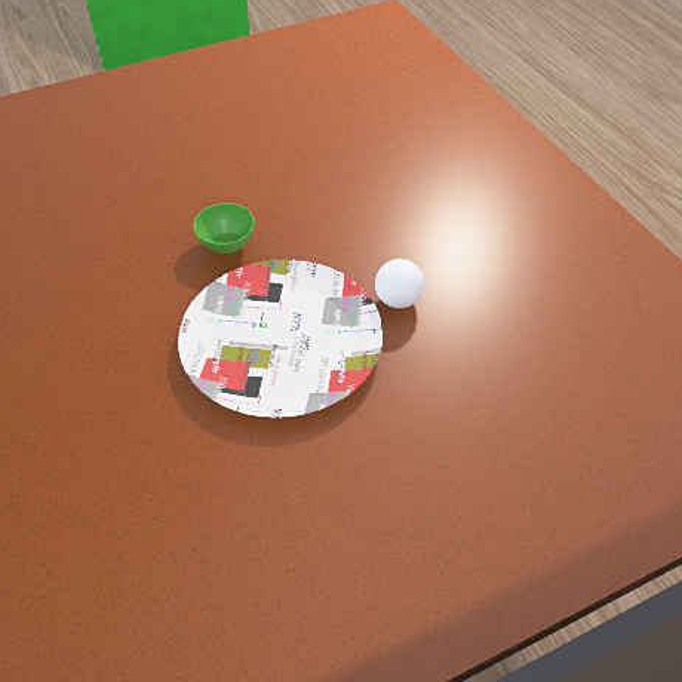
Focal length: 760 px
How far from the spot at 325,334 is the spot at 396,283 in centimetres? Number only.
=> 11.5
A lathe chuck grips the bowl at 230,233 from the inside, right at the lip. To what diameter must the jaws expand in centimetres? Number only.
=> 8.4
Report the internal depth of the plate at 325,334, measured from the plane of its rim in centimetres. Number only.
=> 1.6
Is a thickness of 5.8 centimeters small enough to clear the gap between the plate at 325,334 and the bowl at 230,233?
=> Nope.
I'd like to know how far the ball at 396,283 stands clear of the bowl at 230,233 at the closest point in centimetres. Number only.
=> 19.4
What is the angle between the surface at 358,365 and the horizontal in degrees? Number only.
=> 21
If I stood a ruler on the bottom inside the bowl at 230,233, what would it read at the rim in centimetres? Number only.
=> 3.9
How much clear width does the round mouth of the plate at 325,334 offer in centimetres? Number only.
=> 26.4
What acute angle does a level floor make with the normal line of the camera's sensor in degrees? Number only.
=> 51
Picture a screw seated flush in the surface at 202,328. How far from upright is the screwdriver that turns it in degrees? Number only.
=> 20
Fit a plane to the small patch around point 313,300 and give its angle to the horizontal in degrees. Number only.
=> 1
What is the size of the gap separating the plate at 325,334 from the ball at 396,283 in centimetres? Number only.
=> 1.0
